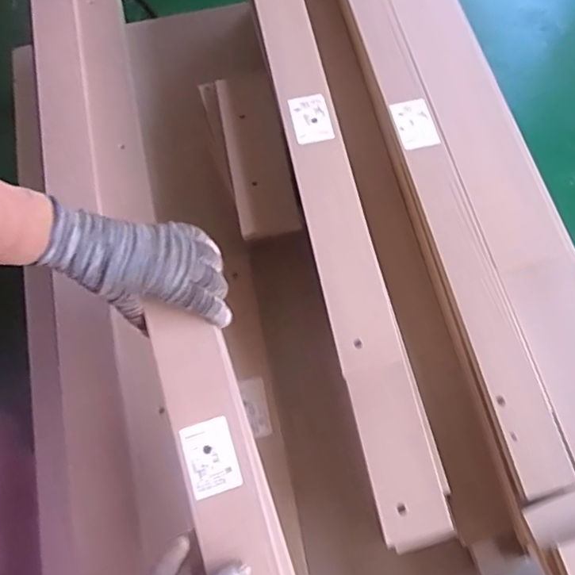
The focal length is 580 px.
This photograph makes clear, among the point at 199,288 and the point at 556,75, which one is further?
the point at 556,75

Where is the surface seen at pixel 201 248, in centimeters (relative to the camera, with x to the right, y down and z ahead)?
(-7.8, -3.8, 54.5)

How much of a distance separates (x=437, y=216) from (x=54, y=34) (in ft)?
2.164

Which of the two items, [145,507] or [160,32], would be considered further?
[160,32]

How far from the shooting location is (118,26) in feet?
2.929

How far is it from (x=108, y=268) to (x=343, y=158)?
26.9 cm

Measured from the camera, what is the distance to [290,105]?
2.078 feet

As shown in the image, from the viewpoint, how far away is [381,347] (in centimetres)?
54.7

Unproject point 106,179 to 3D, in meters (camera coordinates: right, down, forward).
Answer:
(-0.313, -0.192, 1.031)

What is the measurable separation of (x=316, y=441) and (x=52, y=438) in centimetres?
33.4

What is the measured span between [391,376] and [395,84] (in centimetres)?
42.0

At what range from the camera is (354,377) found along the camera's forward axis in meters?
0.540

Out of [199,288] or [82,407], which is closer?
[199,288]

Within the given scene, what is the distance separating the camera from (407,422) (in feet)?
1.736

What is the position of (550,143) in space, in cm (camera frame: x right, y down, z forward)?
(73.0, -40.1, 151.8)

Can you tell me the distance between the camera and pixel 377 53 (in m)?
0.764

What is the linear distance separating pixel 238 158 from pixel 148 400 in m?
0.288

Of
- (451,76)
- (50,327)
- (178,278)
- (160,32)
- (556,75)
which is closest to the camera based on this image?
(178,278)

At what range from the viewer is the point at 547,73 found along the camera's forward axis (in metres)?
1.608

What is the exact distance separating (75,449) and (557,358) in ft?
1.674

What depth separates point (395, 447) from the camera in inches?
20.68

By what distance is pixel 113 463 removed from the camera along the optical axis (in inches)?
25.12

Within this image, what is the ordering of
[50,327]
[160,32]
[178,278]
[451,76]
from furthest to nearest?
[160,32] > [451,76] > [50,327] > [178,278]
